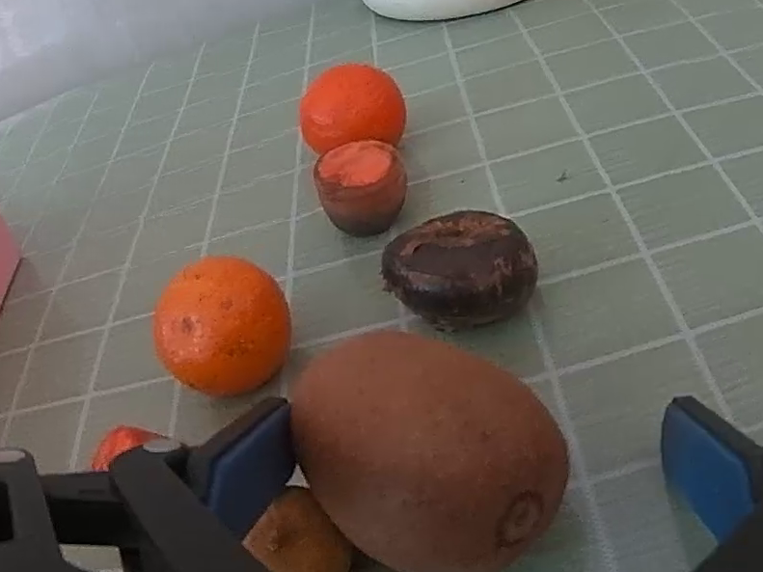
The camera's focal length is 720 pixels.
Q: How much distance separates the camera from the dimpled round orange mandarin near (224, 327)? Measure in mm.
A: Depth: 175 mm.
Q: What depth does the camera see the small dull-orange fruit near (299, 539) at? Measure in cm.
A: 13.1 cm from the camera.
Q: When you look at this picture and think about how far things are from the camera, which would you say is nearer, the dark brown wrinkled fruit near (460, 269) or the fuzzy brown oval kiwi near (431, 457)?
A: It looks like the fuzzy brown oval kiwi is nearer.
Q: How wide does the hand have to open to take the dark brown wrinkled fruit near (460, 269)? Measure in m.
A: Something like 0.039 m.
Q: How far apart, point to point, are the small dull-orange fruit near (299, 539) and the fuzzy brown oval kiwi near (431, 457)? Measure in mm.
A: About 38 mm, straight-line.
